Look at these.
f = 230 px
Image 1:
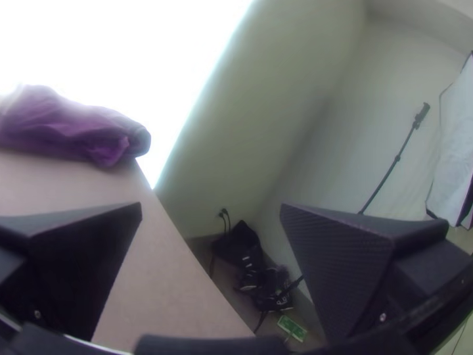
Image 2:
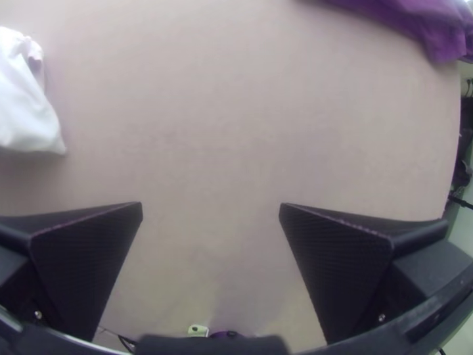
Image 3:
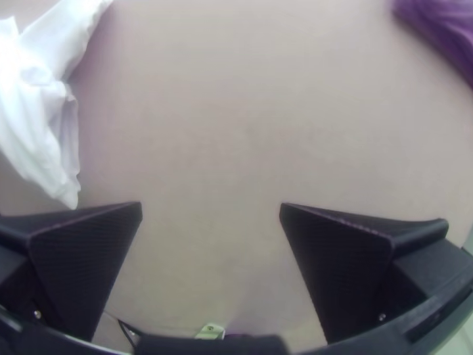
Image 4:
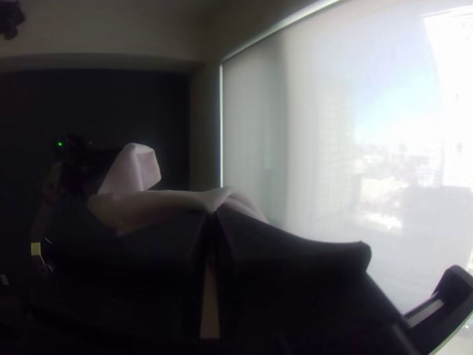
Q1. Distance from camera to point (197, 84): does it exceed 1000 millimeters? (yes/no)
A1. Yes

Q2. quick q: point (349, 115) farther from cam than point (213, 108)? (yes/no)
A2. No

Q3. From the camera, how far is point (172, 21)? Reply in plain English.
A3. About 1379 millimeters.

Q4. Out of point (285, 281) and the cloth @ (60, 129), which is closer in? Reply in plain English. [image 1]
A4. The cloth @ (60, 129) is the nearer one.

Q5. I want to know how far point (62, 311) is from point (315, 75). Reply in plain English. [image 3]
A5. About 212 millimeters, straight-line.

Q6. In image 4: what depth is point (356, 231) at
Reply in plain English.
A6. About 726 millimeters from the camera.

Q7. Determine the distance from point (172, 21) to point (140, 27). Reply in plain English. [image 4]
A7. I'd say 266 millimeters.

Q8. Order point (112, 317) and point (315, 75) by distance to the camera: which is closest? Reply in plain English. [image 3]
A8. Point (315, 75) sits closer.

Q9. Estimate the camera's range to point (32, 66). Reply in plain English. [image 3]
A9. Estimated at 104 millimeters.

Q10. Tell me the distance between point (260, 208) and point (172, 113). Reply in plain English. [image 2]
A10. 123 millimeters or so.

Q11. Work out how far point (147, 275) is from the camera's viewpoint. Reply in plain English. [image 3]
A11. Close to 242 millimeters.

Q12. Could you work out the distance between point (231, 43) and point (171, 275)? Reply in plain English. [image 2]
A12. Looks like 257 millimeters.

